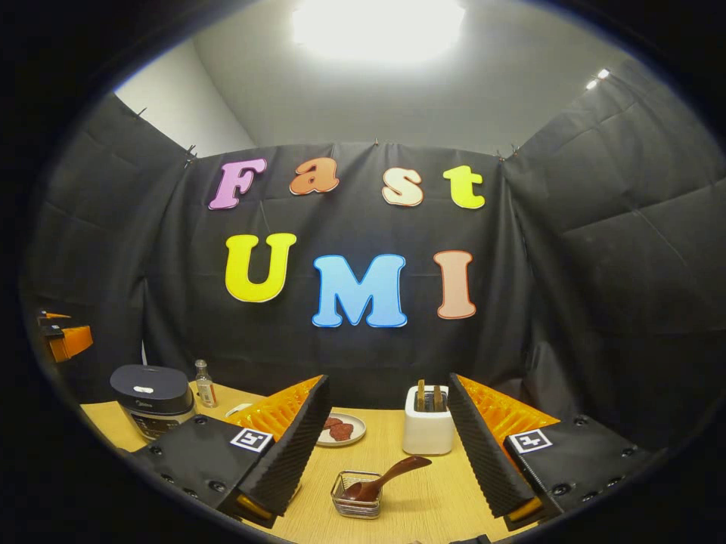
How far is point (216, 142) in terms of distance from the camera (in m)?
1.981

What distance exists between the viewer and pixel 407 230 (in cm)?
102.3

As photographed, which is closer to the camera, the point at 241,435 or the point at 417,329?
the point at 241,435

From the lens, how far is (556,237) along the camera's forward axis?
0.713 m

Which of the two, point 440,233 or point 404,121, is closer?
point 440,233

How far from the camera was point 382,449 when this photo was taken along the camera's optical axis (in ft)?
1.542

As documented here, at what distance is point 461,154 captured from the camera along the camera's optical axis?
1169 mm

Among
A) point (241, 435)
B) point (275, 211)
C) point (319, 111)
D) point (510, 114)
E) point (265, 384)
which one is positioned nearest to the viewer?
point (241, 435)

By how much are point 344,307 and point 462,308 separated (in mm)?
482

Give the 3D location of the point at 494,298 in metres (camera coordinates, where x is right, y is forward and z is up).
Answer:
(0.568, 0.935, -0.127)

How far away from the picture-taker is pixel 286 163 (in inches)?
44.44

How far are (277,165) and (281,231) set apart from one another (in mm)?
471

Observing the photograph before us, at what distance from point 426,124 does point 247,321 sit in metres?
2.714

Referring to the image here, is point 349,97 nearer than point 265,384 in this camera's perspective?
No

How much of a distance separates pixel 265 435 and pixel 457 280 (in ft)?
3.265

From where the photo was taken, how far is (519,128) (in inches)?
71.46

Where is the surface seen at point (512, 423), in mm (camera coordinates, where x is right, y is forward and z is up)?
(62, 70, -75)

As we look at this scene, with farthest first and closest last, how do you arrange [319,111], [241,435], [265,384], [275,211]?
[319,111] > [275,211] > [265,384] > [241,435]

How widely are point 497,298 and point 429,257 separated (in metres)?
0.368

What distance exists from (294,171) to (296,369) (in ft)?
3.440

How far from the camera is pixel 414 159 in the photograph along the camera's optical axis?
3.745ft

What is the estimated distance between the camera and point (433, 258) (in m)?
0.987

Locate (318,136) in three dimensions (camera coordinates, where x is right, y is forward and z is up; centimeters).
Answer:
(-61.8, 262.2, 195.9)
